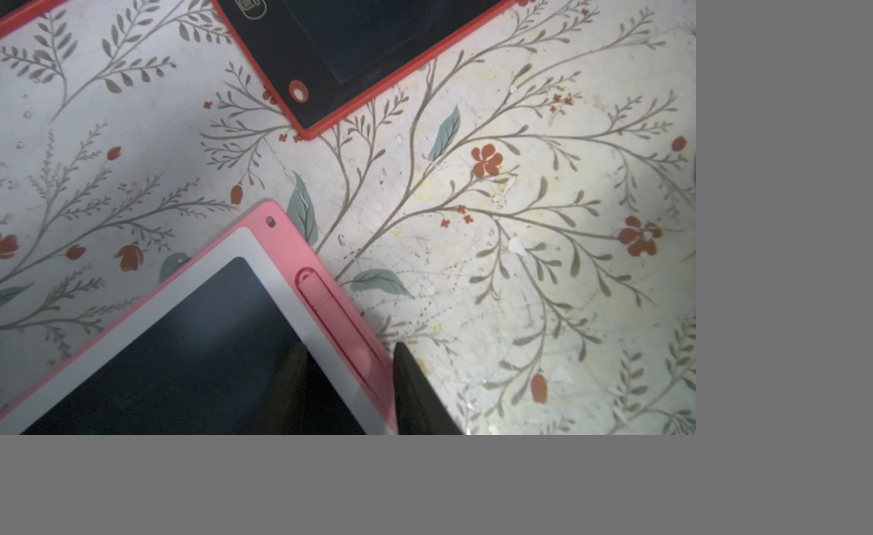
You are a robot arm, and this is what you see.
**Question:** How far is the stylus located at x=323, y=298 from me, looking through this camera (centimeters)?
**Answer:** ~10 cm.

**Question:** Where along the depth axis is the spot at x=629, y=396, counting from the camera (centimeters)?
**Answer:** ~10 cm.

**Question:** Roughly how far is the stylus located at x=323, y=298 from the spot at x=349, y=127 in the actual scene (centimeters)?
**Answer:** ~7 cm.

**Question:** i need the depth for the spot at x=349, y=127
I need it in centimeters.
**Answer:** ~12 cm.

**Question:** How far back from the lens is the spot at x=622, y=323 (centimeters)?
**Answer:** ~10 cm.

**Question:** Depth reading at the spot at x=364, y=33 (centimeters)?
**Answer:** ~12 cm.

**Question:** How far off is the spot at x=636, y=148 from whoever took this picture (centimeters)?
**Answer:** ~12 cm.

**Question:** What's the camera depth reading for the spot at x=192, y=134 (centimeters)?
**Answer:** ~11 cm.

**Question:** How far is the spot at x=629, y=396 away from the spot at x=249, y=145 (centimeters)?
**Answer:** ~19 cm.

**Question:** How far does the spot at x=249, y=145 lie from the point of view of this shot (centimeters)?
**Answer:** ~11 cm.

